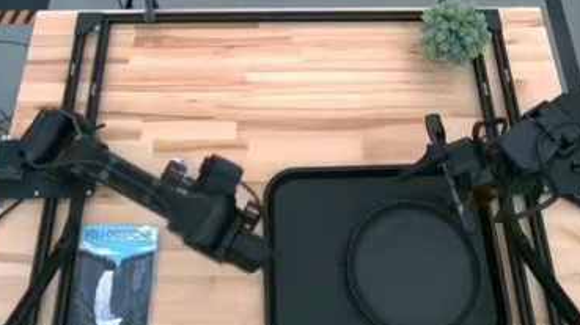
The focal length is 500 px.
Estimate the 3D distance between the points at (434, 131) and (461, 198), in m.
0.104
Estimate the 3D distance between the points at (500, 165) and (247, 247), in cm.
38.1
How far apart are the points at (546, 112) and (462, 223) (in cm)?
20.1
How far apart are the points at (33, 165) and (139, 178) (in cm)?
13.8
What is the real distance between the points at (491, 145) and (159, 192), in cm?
47.3
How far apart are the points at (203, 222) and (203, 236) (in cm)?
1.8
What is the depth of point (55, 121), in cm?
67.9
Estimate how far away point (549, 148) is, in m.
0.632
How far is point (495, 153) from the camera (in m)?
0.714
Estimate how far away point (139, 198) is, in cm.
65.2
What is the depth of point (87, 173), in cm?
63.6
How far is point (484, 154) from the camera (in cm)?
71.6
